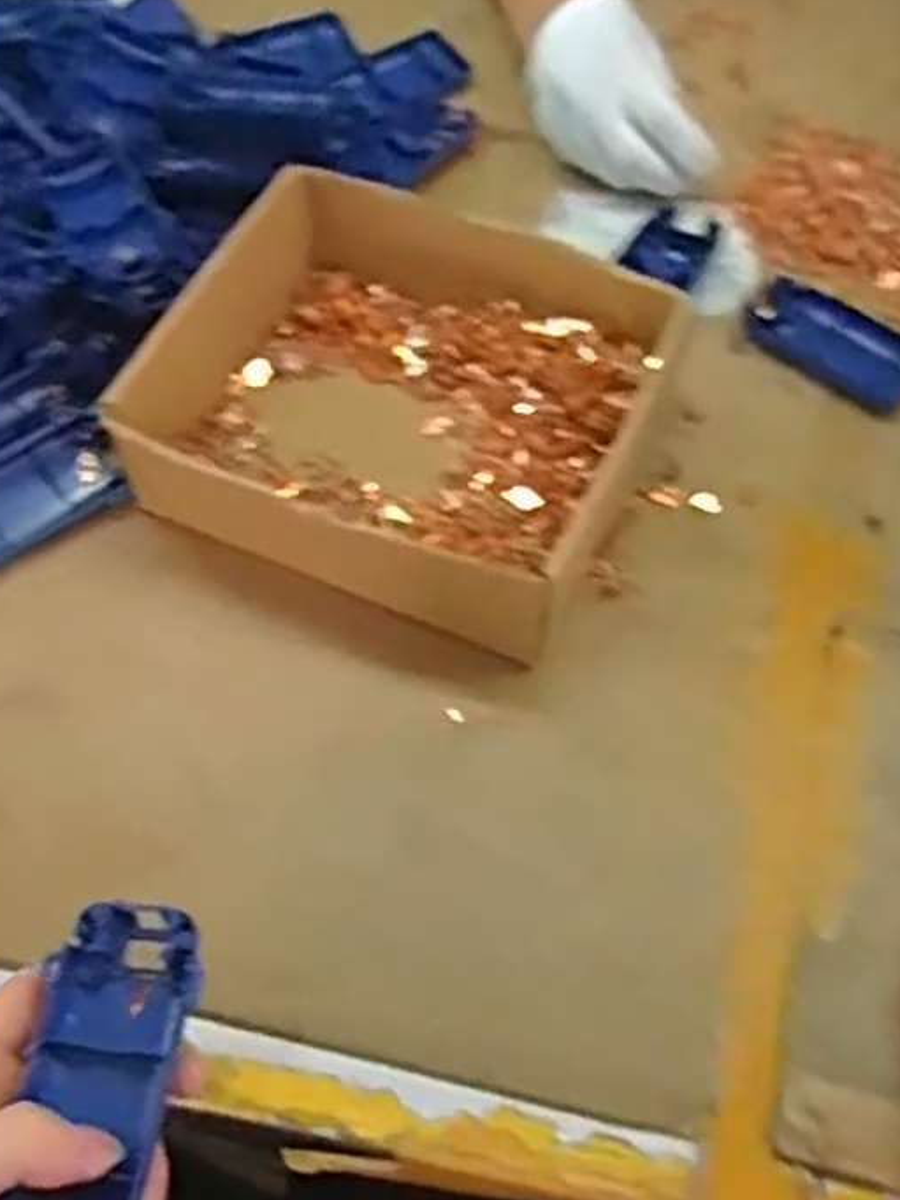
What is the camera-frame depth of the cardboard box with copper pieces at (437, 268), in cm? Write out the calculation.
Edge pixels: (167, 311), (628, 498)
Actual size across the view ≈ 23.5 cm
Size in pixels = √((628 − 167)² + (498 − 311)²) = 497 px
Focal length ≈ 1260 px
Depth = focal length × actual size / size in pixels = 1260 × 23.5 / 497 = 59.6 cm
